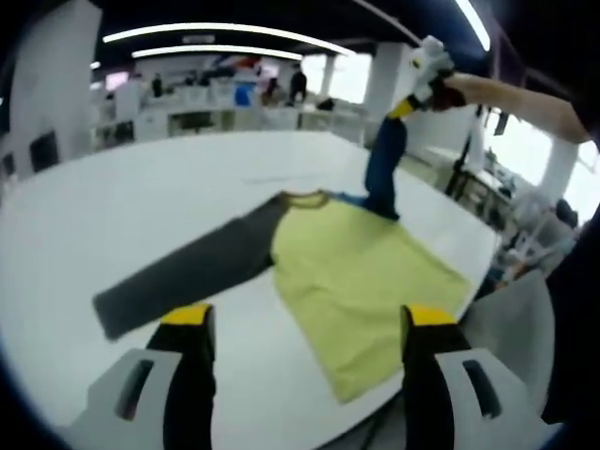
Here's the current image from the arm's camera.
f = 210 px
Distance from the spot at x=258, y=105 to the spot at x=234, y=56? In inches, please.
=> 174.9
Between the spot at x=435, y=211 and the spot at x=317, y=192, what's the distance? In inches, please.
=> 16.1
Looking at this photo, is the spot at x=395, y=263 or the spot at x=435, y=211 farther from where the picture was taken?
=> spot at x=435, y=211
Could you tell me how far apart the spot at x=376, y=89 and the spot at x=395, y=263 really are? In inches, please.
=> 178.0
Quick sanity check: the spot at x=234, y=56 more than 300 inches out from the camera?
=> No
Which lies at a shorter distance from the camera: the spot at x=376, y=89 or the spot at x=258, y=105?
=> spot at x=258, y=105
